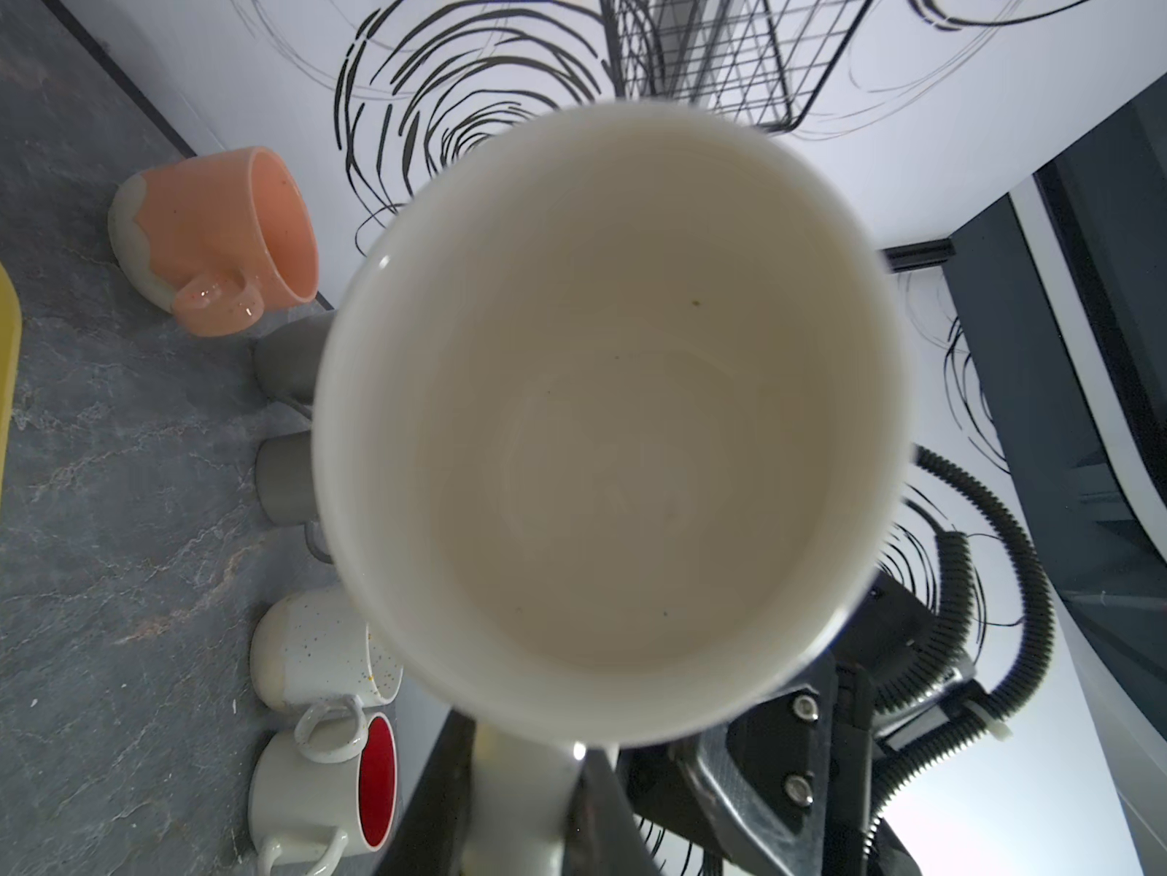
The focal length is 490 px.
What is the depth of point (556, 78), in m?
0.423
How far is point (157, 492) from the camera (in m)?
0.302
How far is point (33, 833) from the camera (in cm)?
20.7
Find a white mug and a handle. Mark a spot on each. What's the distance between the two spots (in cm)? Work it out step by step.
White mug: pixel (322, 810), depth ≈ 33.0 cm
Handle: pixel (346, 704), depth ≈ 35.4 cm
Difference in the image plane ≈ 5.6 cm
Depth difference = 35.4 - 33.0 = 2.4 cm
Distance = sqrt(difference in the image plane^2 + depth difference^2) = sqrt(5.6^2 + 2.4^2) = 6.1 cm
